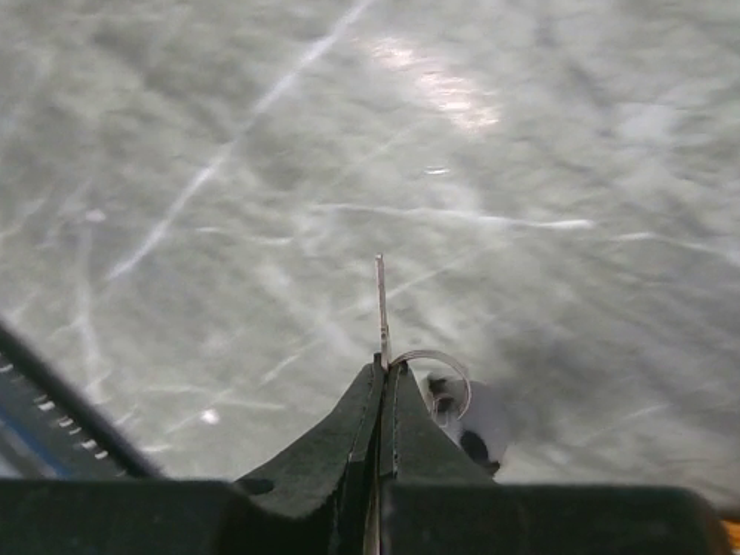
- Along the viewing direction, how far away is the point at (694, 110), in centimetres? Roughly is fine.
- Approximately 13 cm.
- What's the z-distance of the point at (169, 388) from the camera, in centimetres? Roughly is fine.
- Approximately 30 cm.
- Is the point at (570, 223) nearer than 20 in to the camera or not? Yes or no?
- Yes.
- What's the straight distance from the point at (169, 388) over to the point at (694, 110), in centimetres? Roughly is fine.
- Approximately 26 cm.
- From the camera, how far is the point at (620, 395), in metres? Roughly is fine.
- Approximately 0.17 m.
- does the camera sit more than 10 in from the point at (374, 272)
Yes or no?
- No.
